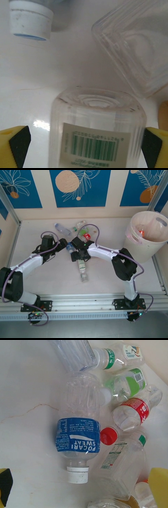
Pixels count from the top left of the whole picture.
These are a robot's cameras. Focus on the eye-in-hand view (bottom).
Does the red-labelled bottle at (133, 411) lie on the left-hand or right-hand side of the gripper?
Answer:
Right
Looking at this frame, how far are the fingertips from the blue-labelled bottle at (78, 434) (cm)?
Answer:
About 9.1 centimeters
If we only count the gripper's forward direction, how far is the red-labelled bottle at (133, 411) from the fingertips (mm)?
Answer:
About 182 millimeters
